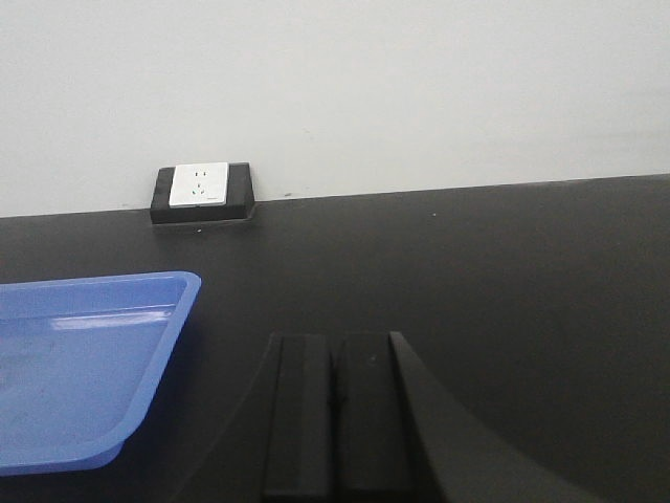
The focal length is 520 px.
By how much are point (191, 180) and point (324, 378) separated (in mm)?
764

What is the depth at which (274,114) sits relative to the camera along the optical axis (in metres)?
0.829

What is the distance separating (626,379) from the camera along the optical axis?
38.4 cm

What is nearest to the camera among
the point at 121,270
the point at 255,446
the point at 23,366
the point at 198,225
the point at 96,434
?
the point at 255,446

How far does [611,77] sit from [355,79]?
403mm

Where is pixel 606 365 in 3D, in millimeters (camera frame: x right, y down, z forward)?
(210, 102, 401)

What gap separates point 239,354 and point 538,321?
266 mm

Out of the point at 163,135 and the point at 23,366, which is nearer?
the point at 23,366

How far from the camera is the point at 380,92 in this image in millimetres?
820

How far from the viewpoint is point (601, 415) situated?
0.352m

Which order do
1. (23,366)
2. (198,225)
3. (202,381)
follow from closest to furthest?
(202,381) → (23,366) → (198,225)

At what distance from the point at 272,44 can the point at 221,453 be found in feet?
2.582

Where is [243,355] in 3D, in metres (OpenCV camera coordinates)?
(-0.078, 0.106, 0.444)

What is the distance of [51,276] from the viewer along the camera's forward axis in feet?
2.075

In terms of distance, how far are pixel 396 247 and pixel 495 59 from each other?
37.4cm

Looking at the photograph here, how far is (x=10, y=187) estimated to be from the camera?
0.860 meters

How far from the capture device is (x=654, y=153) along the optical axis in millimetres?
861

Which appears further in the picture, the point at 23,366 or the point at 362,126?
the point at 362,126

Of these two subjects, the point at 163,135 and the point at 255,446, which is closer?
the point at 255,446

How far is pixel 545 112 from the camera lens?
2.742ft

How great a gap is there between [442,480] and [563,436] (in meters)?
0.317

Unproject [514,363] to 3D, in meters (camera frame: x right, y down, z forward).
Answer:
(0.143, 0.103, 0.410)

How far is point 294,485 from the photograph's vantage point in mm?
72
